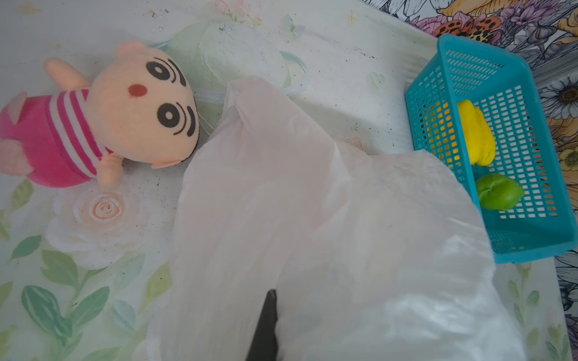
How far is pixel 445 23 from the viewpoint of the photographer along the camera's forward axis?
54.2cm

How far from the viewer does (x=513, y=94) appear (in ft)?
1.590

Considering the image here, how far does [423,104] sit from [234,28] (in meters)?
0.369

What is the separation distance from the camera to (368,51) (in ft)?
1.504

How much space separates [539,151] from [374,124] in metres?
0.332

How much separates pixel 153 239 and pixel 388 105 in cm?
46.3

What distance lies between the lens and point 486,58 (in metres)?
0.439

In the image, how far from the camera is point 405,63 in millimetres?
494

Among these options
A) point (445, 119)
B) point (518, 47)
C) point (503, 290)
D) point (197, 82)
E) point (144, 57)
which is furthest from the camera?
point (518, 47)

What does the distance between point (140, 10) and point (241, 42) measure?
0.145 meters

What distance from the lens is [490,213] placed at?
473 mm

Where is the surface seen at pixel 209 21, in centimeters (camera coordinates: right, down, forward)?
(-12.7, -23.5, 33.9)

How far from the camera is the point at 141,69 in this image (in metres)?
0.204

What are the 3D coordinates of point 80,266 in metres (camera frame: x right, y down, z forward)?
(-0.227, 0.088, 0.229)

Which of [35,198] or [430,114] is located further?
[430,114]

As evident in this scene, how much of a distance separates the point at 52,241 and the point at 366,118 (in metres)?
0.479

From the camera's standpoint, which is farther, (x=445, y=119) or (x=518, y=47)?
(x=518, y=47)

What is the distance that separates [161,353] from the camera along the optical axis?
23.8 cm

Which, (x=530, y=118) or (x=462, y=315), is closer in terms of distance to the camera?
(x=462, y=315)

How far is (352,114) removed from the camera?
0.412 m

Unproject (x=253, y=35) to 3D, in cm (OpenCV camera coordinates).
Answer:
(-6.0, -22.8, 36.4)

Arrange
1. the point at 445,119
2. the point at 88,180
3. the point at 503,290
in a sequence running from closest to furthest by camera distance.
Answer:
the point at 88,180 < the point at 445,119 < the point at 503,290

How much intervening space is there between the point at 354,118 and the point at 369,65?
0.416 ft
